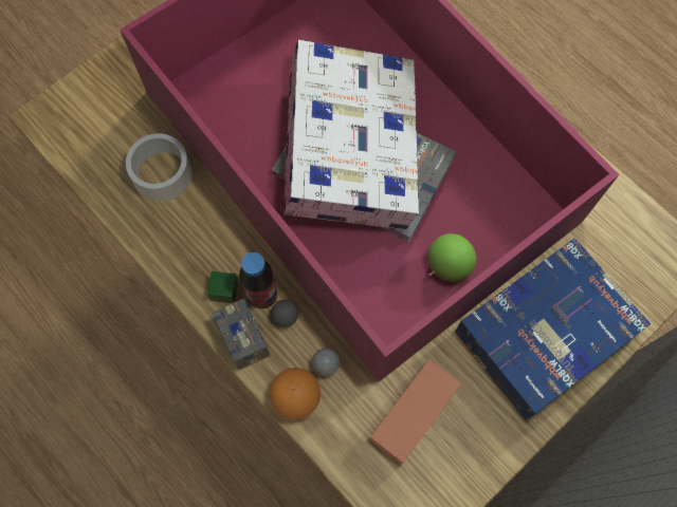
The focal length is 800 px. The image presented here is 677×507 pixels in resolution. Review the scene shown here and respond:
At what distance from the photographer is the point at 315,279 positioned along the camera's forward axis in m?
1.05

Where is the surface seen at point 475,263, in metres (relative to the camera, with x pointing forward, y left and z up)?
(1.145, -0.197, -0.014)

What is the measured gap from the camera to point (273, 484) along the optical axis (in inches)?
69.82

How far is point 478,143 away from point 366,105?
20.0cm

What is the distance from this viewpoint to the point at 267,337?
3.791 feet

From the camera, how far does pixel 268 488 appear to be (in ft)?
5.81

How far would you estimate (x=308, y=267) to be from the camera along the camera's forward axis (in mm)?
1042

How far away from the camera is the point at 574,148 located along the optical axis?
1.09 meters

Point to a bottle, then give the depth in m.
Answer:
(258, 281), 1.064 m

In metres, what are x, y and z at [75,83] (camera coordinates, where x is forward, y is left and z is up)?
(1.297, 0.428, 0.277)

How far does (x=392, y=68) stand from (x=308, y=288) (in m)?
0.37

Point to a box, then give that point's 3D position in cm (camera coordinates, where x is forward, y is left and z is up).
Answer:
[550,327], at (110.0, -29.3, -10.3)

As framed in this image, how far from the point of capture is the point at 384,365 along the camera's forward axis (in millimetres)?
1033

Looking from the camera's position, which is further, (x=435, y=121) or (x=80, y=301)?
(x=80, y=301)

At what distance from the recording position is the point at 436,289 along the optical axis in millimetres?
1178

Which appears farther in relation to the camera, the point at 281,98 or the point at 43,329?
the point at 43,329

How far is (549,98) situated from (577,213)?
110.0cm

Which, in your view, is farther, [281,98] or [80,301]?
[80,301]

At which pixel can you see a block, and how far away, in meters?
[415, 411], 1.089 meters

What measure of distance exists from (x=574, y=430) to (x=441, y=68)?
0.67 meters
